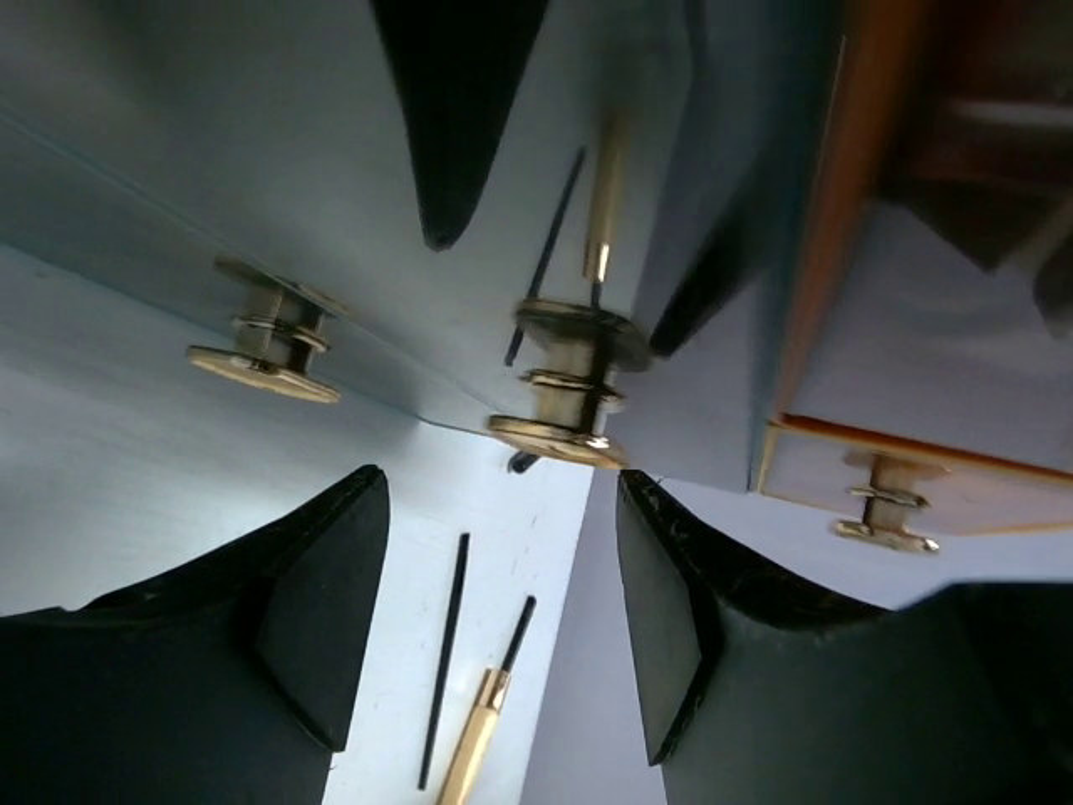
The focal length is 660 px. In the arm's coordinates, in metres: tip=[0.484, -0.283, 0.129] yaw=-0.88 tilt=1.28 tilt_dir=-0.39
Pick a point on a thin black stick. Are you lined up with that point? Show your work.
Thin black stick: at (463, 544)
Going straight down, the gripper lands at: (137, 419)
Error right in the picture ≈ 0.189 m
Error up in the picture ≈ -0.168 m
Picture right, in the arm's axes = (cos(yaw), sin(yaw)) = (cos(-0.88), sin(-0.88)) = (0.637, -0.771)
Picture up, in the arm's axes = (-sin(yaw), cos(yaw)) = (0.771, 0.637)
Move = error right * picture right + error up * picture up = 0.189 * (0.637, -0.771) + (-0.168) * (0.771, 0.637) = (-0.009, -0.253) m
Target = tip + move = (0.484, -0.283) + (-0.009, -0.253) = (0.475, -0.536) m
Length of the move = sqrt((-0.009)^2 + (-0.253)^2) = 0.253 m
Lined up (within 0.02 m)? 0.253 >= 0.02, so no
